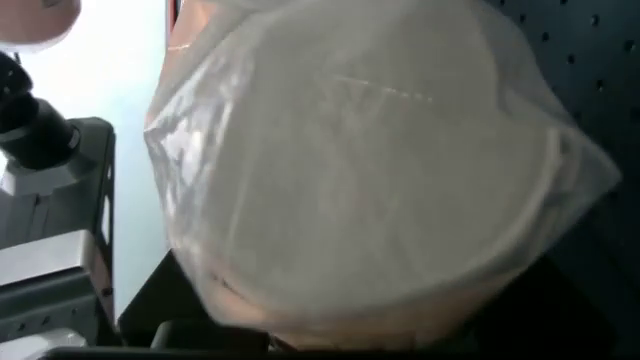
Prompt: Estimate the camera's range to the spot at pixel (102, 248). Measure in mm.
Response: 425 mm.

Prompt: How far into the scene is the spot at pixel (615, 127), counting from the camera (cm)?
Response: 20 cm.

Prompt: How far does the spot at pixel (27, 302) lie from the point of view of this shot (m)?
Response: 0.41 m.

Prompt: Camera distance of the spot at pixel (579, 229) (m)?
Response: 0.23 m.

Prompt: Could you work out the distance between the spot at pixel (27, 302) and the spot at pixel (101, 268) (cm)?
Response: 9 cm.

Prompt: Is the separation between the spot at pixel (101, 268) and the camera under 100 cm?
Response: Yes.

